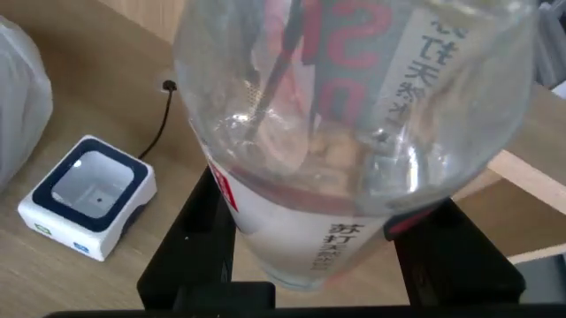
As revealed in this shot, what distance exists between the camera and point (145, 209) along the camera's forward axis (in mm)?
383

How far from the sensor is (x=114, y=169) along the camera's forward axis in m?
0.348

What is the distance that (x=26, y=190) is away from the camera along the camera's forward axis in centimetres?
34.5

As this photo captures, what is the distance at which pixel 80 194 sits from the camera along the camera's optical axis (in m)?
0.319

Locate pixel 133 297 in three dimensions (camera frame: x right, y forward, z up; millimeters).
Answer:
(-172, 329, -161)

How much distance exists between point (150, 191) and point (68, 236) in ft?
0.329

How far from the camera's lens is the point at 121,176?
1.145 feet

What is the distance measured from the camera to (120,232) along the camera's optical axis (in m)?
0.347

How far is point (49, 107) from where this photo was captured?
38.8cm

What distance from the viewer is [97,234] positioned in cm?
31.4

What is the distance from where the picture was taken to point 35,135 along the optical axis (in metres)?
0.367

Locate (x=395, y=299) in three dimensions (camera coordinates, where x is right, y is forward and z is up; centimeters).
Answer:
(17.8, 45.7, -22.5)

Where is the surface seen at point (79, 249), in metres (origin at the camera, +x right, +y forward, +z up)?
(-0.234, 0.328, -0.106)
